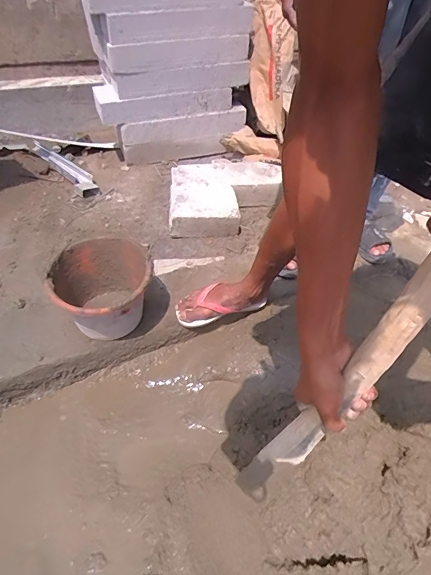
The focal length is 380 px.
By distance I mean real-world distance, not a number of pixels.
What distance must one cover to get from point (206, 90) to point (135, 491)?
153.1 centimetres

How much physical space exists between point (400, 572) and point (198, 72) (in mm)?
1693

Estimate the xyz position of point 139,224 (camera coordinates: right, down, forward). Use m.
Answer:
(-0.278, -0.232, 1.390)

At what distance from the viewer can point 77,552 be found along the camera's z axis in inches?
26.74

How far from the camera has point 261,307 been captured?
1.02 meters

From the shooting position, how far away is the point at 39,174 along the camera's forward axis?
1.55 meters

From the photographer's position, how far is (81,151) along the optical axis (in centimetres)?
176.0

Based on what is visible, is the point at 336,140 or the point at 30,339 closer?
the point at 336,140

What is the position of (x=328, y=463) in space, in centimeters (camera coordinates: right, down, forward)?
(17.5, 27.1, 58.7)

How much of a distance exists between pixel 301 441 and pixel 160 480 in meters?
0.39

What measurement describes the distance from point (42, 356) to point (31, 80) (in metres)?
1.59

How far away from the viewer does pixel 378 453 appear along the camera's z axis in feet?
1.94

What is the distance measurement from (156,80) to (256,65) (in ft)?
1.46

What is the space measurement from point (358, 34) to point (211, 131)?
1567 millimetres

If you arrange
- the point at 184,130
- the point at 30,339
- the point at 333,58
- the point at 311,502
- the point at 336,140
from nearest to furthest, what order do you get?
1. the point at 333,58
2. the point at 336,140
3. the point at 311,502
4. the point at 30,339
5. the point at 184,130

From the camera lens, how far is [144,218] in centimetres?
142.3

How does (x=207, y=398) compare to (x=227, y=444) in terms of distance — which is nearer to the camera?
(x=227, y=444)

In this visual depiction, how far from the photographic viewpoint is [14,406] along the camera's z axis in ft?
2.80

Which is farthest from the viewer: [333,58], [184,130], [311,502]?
[184,130]

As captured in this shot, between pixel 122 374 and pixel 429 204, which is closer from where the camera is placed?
pixel 122 374

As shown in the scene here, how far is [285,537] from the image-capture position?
1.806 ft

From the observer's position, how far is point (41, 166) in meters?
1.58

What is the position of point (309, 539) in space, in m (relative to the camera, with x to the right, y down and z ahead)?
(0.133, 0.357, 0.538)
